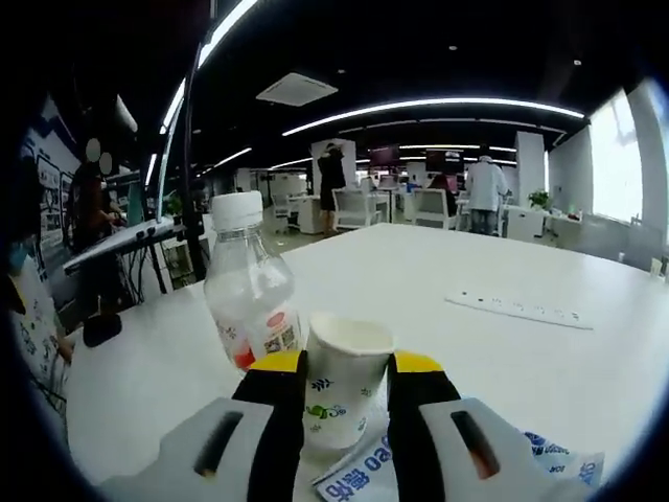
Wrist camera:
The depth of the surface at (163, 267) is 45 inches.
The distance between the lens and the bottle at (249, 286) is 4 inches.
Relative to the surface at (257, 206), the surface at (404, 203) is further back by 198 inches.
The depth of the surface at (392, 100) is 133 inches.
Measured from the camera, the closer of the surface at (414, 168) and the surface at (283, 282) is the surface at (283, 282).
